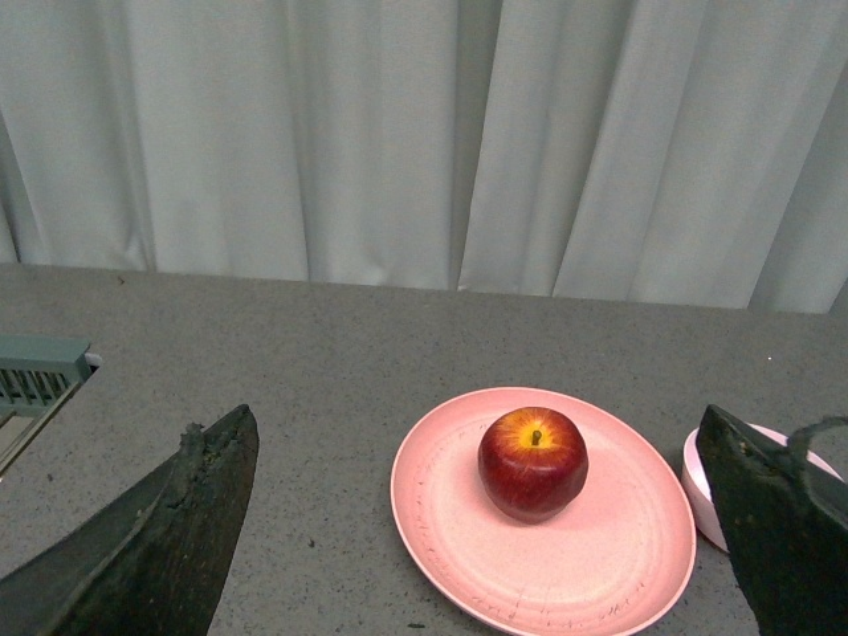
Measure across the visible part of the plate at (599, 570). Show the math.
True size: about 22.2 cm
Edges: (394, 511), (690, 511)
Size in the image = 690 - 394 = 296 px
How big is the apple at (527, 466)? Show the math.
True size: about 8.2 cm
Edges: (493, 500), (572, 422)
Size in the image = sqrt((572 - 493)^2 + (500 - 422)^2) = 111 px
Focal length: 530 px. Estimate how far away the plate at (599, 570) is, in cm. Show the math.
Distance from the camera = focal length * true size / size in the image = 530 * 22.2 / 296 = 39.8 cm
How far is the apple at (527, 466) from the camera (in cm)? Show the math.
Distance from the camera = focal length * true size / size in the image = 530 * 8.2 / 111 = 39.2 cm
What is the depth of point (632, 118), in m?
0.566
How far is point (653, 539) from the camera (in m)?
0.391
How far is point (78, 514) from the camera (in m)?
0.400
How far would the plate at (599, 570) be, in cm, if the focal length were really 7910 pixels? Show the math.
Distance from the camera = focal length * true size / size in the image = 7910 * 22.2 / 296 = 593.2 cm
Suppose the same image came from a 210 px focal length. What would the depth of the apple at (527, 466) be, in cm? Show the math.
Distance from the camera = focal length * true size / size in the image = 210 * 8.2 / 111 = 15.5 cm
